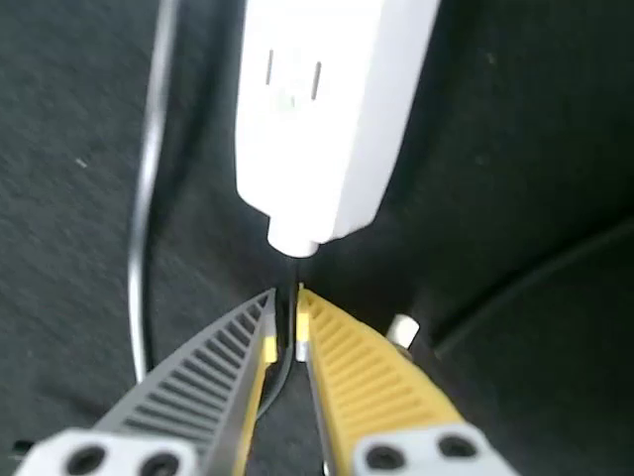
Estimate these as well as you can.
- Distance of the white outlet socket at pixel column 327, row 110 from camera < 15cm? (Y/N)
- Y
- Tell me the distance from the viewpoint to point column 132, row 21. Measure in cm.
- 9.2cm
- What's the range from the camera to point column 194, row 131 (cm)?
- 10.0cm
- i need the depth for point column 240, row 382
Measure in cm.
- 9.2cm
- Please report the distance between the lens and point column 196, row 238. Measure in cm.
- 10.8cm
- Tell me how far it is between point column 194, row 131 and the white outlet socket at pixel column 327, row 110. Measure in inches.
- 1.4in
